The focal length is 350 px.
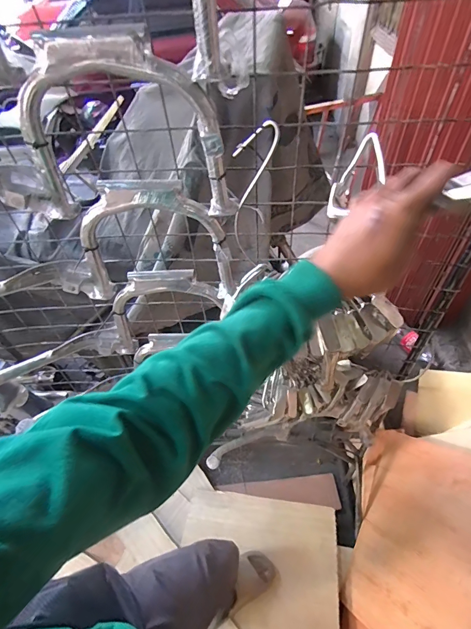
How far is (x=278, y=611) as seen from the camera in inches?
45.65

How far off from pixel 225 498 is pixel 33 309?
1056 mm

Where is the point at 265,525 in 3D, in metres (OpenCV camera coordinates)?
(0.113, 0.784, 1.291)

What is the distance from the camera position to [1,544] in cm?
19.7

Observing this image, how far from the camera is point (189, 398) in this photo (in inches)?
12.28

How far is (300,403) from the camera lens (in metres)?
0.732

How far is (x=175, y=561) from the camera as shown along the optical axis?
0.659 m

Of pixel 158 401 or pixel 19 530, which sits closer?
pixel 19 530

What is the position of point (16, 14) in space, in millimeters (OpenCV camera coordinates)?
(-245, -335, 388)

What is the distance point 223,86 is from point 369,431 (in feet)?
3.126

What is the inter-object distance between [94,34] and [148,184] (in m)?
0.171

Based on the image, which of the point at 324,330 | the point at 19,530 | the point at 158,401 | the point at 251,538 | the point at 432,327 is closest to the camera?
the point at 19,530

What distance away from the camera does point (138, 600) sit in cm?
54.0

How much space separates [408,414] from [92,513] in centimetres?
151.3

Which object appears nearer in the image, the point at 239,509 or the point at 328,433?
the point at 328,433

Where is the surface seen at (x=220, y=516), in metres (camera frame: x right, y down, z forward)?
(-0.057, 0.777, 1.333)

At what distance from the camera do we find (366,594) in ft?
3.702

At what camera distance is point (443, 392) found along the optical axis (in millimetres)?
1316

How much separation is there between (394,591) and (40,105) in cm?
146.4

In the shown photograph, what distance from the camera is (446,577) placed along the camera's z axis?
959 mm

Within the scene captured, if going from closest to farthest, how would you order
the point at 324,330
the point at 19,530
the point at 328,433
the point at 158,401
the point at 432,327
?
the point at 19,530
the point at 158,401
the point at 324,330
the point at 432,327
the point at 328,433

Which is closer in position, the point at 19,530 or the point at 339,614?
the point at 19,530

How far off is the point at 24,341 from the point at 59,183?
0.466 meters
